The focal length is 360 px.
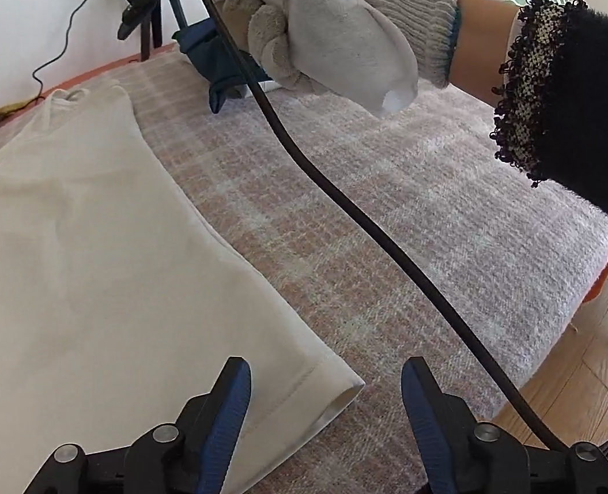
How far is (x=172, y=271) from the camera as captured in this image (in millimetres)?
167

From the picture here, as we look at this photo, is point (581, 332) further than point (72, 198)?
Yes

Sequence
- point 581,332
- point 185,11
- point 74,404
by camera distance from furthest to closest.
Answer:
point 581,332, point 185,11, point 74,404

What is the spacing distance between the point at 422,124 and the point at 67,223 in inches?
10.61

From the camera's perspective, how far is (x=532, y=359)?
0.443ft

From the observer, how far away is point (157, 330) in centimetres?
14.5

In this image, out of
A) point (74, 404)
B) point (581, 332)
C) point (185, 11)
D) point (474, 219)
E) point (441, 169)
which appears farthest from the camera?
point (581, 332)

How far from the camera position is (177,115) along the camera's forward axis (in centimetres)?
28.1

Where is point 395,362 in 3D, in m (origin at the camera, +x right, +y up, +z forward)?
(0.037, -0.047, 0.136)

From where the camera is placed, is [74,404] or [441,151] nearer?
[74,404]

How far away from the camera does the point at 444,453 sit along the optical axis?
0.067 meters

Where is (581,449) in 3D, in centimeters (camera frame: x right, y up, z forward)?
(6.7, -4.8, 5.5)

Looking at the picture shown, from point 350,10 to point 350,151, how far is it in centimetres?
10.8

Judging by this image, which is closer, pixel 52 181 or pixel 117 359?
pixel 117 359

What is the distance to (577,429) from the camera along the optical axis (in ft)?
1.386

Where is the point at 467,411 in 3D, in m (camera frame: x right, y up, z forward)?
(0.044, -0.044, 0.081)

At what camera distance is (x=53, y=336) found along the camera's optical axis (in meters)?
0.136

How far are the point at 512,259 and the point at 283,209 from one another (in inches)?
5.19

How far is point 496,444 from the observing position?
0.063 metres

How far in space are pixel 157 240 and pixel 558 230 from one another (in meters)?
0.249

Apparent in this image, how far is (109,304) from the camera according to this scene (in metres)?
0.154

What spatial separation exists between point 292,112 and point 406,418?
0.784ft

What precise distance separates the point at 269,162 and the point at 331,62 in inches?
3.42
